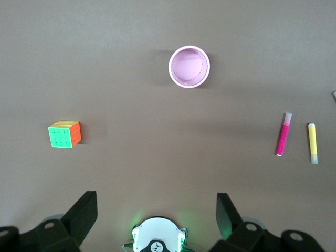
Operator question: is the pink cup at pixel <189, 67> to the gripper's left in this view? no
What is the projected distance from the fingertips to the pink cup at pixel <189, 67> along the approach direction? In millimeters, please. The remaining forward travel before the fingers are even with the pink cup at pixel <189, 67> is 379 millimeters.
